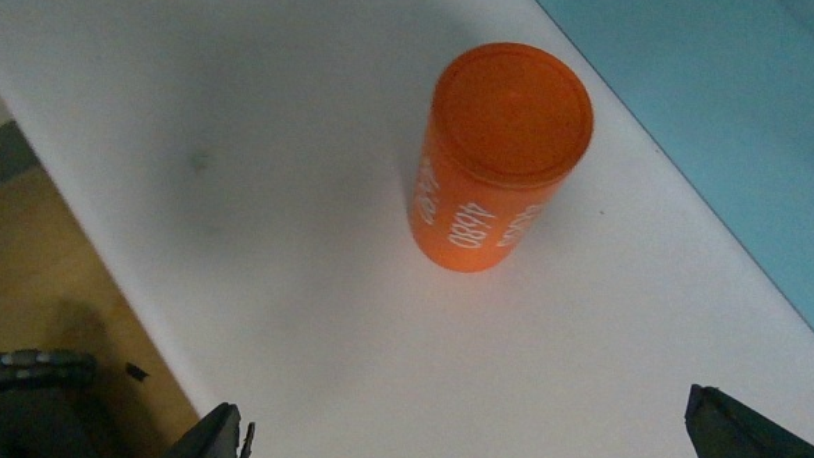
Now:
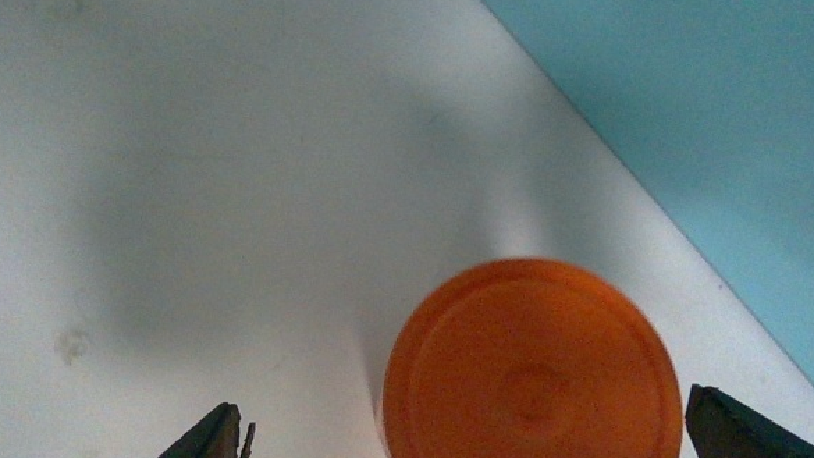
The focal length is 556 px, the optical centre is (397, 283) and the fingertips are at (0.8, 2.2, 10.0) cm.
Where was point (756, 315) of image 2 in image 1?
[677, 165]
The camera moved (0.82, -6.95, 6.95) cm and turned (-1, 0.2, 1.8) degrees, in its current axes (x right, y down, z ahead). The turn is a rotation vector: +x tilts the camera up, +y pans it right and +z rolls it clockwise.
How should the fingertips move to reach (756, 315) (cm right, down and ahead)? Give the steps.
In image 1: (677, 165)
Lens distortion: small
Corrected for the turn = (677, 165) rotated by (1, -0.2, -1.8) degrees = (672, 146)
Parallax in y = 146 - 315 = -169 px
Pixels from centre = 146 - 283 = -137 px
Depth = (focal length * move down - pixels from centre * move ahead) / parallax = (556 * (-6.95) - (-137) * 6.95) / (-169) = (-3864.2 - (-952.15)) / (-169) = -2912.05 / (-169) = 17.2 cm
Right of the camera = (x - centre x) * depth / focal length = (756 - 397) * 17.2 / 556 = 11.1 cm
Down from the camera = (y - centre y) * depth / focal length = (315 - 283) * 17.2 / 556 = 1.0 cm
From the fingertips = (right, down, depth) - fingertips = (11.1, 1.0, 17.2) - (0.8, 2.2, 10.0) = (10.3, -1.2, 7.2) cm
Between the fingers? no
